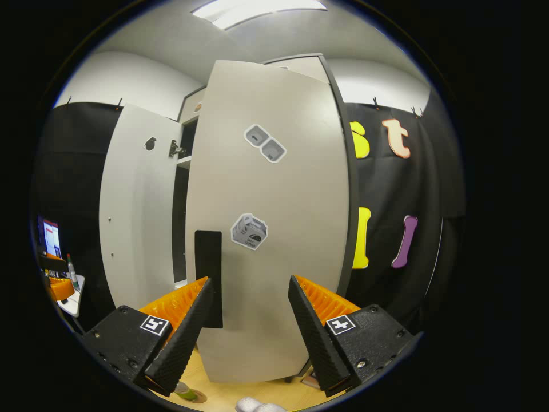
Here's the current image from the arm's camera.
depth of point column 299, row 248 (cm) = 29.4
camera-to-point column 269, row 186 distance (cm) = 30.6
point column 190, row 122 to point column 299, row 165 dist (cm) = 49.5
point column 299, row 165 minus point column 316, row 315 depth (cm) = 22.1
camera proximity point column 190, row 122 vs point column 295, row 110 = point column 295, row 110
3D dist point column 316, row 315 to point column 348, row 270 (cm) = 24.5
